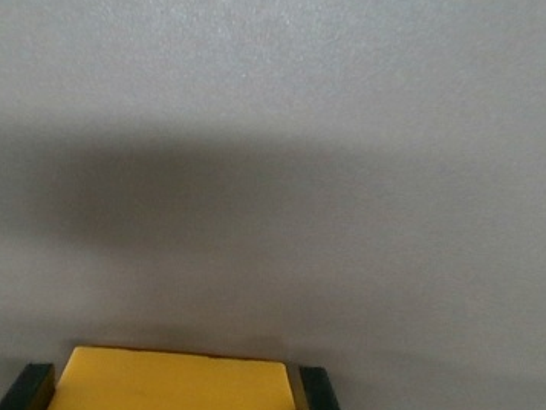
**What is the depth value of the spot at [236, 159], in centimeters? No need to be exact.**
17

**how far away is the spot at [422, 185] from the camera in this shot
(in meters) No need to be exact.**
0.17

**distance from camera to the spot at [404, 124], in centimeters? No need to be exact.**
17

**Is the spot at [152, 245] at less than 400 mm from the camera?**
yes

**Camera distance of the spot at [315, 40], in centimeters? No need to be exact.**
16

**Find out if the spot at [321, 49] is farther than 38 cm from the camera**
no

